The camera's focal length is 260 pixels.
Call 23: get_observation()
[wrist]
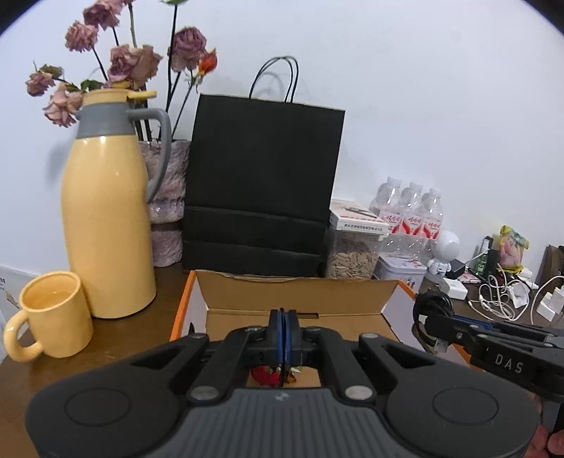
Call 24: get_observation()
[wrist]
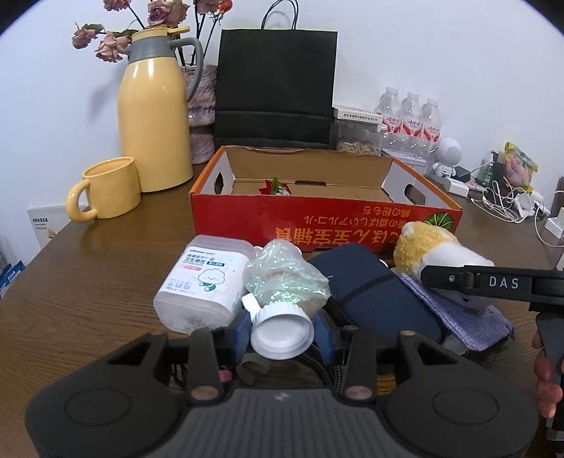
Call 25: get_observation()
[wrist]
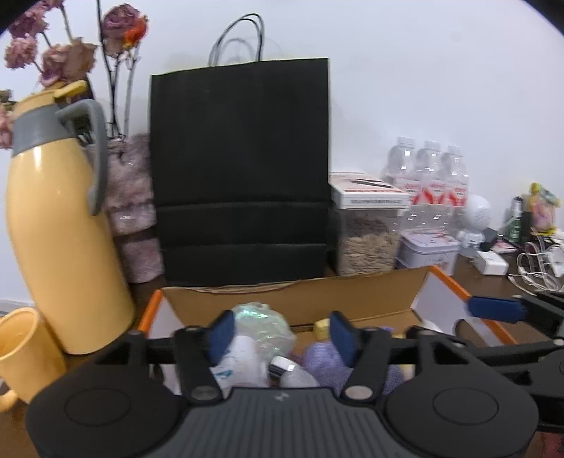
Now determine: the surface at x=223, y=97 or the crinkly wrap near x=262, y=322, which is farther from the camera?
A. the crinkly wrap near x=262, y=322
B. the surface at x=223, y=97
B. the surface at x=223, y=97
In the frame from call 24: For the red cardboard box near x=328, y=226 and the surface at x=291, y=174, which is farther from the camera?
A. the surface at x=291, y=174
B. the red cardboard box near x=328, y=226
A. the surface at x=291, y=174
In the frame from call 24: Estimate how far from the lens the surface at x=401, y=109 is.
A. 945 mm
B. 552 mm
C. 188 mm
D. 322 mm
B. 552 mm
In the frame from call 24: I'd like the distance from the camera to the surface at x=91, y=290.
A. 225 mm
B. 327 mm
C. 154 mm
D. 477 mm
A. 225 mm
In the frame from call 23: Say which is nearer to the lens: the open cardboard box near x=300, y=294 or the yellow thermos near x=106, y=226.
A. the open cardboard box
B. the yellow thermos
B. the yellow thermos
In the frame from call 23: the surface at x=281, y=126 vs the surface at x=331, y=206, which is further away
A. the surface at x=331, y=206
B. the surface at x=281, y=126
A. the surface at x=331, y=206
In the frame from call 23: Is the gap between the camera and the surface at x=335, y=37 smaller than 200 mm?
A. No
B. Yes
A. No
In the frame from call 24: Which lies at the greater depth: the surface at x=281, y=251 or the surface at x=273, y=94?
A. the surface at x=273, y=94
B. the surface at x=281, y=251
A. the surface at x=273, y=94
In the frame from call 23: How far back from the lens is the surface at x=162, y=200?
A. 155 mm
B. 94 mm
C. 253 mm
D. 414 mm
D. 414 mm
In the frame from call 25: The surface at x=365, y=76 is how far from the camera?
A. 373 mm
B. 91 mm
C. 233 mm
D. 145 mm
A. 373 mm
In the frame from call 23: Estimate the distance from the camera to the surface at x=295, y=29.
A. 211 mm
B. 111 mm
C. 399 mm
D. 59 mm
C. 399 mm
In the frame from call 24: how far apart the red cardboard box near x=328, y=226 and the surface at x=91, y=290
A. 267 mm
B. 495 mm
A. 267 mm
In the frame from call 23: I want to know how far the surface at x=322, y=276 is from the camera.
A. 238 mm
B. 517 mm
B. 517 mm
